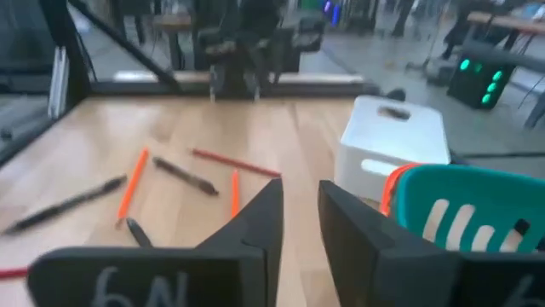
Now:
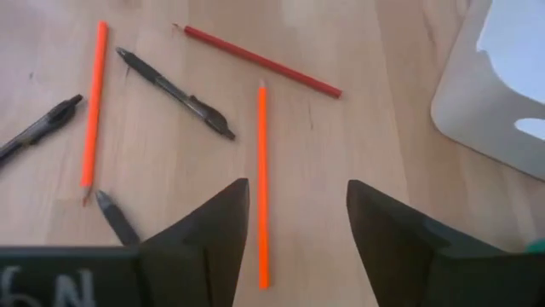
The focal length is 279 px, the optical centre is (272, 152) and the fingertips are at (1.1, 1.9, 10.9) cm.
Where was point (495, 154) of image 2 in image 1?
[365, 194]
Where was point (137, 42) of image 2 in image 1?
[164, 156]
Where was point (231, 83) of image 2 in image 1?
[217, 172]
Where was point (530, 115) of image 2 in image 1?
[365, 157]
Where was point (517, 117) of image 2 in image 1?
[360, 160]
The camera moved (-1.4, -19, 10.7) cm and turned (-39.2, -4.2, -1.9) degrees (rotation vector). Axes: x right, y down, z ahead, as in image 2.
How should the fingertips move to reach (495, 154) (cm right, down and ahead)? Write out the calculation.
In image 1: (365, 194)
Lens distortion: small
Without the rotation = (365, 194) rotated by (39.2, 4.2, 1.9) degrees = (407, -11)
Disparity in y = -11 - 154 = -165 px
Pixels from centre = -11 - 152 = -163 px
Depth = (focal length · move down - pixels from centre · move ahead) / disparity = (279 · (-19) - (-163) · 10.7) / (-165) = (-5301 - (-1744.1)) / (-165) = -3556.9 / (-165) = 21.6 cm
Right of the camera ≈ 17.5 cm
Down from the camera ≈ 0.2 cm
From the fingertips = (right, down, depth) - fingertips = (17.5, 0.2, 21.6) - (1.1, 1.9, 10.9) = (16.4, -1.7, 10.7) cm
Between the fingers? no
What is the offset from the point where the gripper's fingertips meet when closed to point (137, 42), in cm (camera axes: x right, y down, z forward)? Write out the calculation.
In image 1: (164, 156)
Lens distortion: small
Without the rotation = (164, 156) rotated by (39.2, 4.2, 1.9) degrees = (165, -70)
Disparity in y = -70 - 42 = -112 px
Pixels from centre = -70 - 152 = -222 px
Depth = (focal length · move down - pixels from centre · move ahead) / disparity = (279 · (-19) - (-222) · 10.7) / (-112) = (-5301 - (-2375.4)) / (-112) = -2925.6 / (-112) = 26.1 cm
Right of the camera ≈ -12.8 cm
Down from the camera ≈ -10.4 cm
From the fingertips = (right, down, depth) - fingertips = (-12.8, -10.4, 26.1) - (1.1, 1.9, 10.9) = (-13.9, -12.3, 15.2) cm
Between the fingers? no
